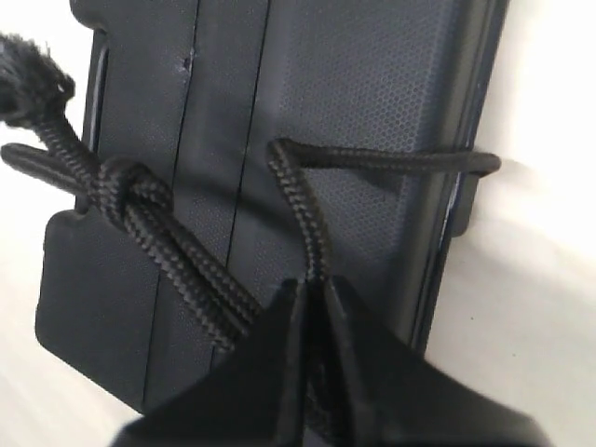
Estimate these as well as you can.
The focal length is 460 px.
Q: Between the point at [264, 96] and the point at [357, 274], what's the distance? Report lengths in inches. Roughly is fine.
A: 3 inches
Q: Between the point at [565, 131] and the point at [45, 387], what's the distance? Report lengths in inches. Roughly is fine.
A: 16 inches
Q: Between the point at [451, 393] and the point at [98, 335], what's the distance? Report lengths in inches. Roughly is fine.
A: 9 inches
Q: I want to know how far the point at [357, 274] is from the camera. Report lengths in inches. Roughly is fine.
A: Its depth is about 6 inches.
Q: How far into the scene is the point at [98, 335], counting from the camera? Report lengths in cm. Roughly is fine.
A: Somewhere near 24 centimeters.
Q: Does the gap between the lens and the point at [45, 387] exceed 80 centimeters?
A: No.
